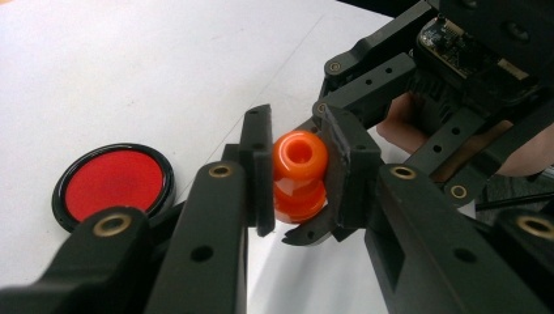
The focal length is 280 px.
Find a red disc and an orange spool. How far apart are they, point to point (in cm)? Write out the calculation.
Red disc: at (118, 179), depth ≈ 17.8 cm
Orange spool: at (301, 157), depth ≈ 10.4 cm
Gap in the image plane ≈ 11.0 cm
Depth gap = 17.8 − 10.4 = 7.4 cm
Total distance = √(gap in the image plane² + depth gap²) = √(11.0² + 7.4²) = 13.3 cm
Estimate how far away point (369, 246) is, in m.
0.083
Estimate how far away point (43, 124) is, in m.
0.210
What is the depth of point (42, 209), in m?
0.171
